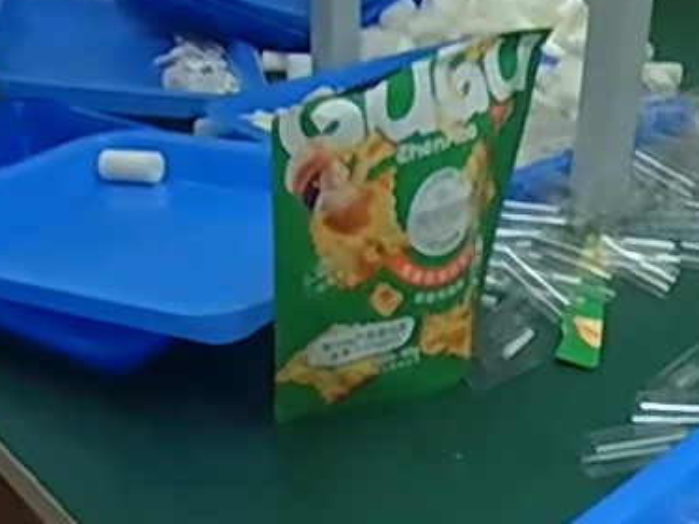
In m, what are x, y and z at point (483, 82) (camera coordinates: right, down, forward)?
(0.065, -0.086, 0.536)

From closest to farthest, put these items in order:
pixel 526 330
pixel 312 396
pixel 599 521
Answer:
1. pixel 599 521
2. pixel 312 396
3. pixel 526 330

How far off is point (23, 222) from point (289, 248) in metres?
0.313

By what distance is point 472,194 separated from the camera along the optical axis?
0.538 meters

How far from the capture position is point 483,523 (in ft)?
1.920

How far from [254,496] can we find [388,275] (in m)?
0.129

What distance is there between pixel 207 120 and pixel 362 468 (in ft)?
1.275

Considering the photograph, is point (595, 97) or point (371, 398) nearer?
point (371, 398)

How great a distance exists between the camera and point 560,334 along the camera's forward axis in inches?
24.05

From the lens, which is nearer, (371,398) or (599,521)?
(599,521)

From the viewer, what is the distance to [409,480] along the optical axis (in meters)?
0.571

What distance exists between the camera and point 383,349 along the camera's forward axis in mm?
544

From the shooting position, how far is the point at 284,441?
0.547 metres

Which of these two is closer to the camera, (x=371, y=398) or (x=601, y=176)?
(x=371, y=398)

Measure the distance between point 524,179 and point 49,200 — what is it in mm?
318

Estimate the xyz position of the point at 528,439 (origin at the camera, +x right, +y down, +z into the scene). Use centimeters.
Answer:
(9.6, 9.5, 58.2)

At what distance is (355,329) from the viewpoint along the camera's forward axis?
0.531 metres

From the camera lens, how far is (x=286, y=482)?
554mm

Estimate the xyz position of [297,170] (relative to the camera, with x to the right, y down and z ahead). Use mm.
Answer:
(-21, -38, 473)

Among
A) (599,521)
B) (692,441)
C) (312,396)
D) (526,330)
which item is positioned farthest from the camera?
(526,330)

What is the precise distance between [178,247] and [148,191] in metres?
0.043

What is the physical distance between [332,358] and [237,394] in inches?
2.14

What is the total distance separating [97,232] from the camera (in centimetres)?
76.9
